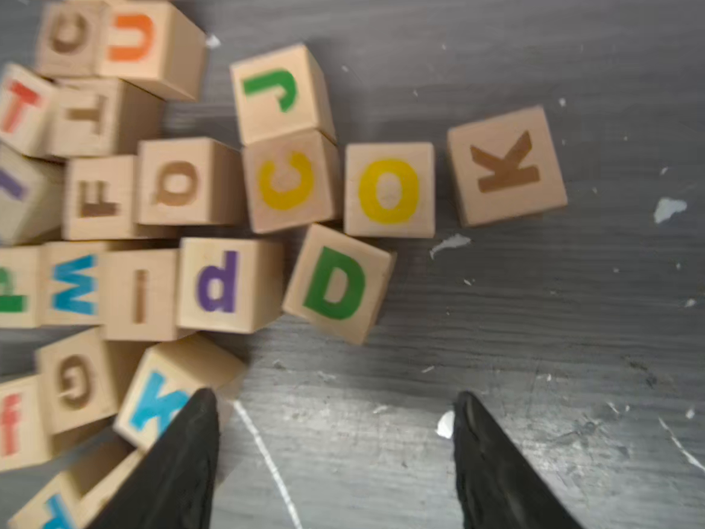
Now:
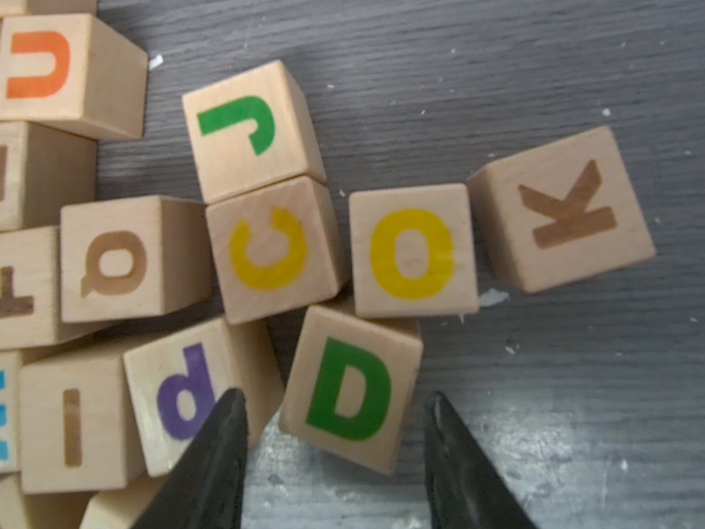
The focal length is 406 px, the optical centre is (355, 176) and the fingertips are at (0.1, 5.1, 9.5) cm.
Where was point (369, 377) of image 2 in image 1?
[350, 276]
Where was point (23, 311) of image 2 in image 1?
[110, 213]
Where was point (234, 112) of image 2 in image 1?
[268, 80]
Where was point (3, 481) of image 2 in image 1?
[90, 330]
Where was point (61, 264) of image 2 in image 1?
[138, 182]
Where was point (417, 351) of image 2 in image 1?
[387, 261]
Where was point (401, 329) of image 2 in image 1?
[377, 245]
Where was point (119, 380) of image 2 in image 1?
[174, 265]
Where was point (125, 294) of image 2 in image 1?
[182, 206]
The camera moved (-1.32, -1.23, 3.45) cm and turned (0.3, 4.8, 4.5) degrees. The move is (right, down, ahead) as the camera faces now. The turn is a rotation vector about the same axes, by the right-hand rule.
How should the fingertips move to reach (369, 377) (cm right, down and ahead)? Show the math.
In image 1: (350, 276)
Lens distortion: small
With the camera's turn undone = (350, 276) rotated by (-0.3, -4.8, -4.5) degrees = (324, 280)
Disparity in y = 280 - 377 = -97 px
Pixels from centre = 280 - 176 = 104 px
Depth = (focal length * move down - pixels from centre * move ahead) / disparity = (406 * (-1.23) - 104 * 3.45) / (-97) = (-499.38 - 358.8) / (-97) = -858.18 / (-97) = 8.8 cm
Right of the camera: about 0.3 cm
Down from the camera: about 4.1 cm
From the fingertips = (right, down, depth) - fingertips = (0.3, 4.1, 8.8) - (0.1, 5.1, 9.5) = (0.2, -1.0, -0.7) cm
Between the fingers? maybe
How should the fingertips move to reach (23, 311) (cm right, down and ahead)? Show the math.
In image 1: (110, 213)
Lens distortion: small
With the camera's turn undone = (110, 213) rotated by (-0.3, -4.8, -4.5) degrees = (65, 239)
Disparity in y = 239 - 311 = -72 px
Pixels from centre = 239 - 176 = 63 px
Depth = (focal length * move down - pixels from centre * move ahead) / disparity = (406 * (-1.23) - 63 * 3.45) / (-72) = (-499.38 - 217.35) / (-72) = -716.73 / (-72) = 10.0 cm
Right of the camera: about -8.1 cm
Down from the camera: about 3.1 cm
From the fingertips = (right, down, depth) - fingertips = (-8.1, 3.1, 10.0) - (0.1, 5.1, 9.5) = (-8.2, -2.0, 0.5) cm
Between the fingers? no
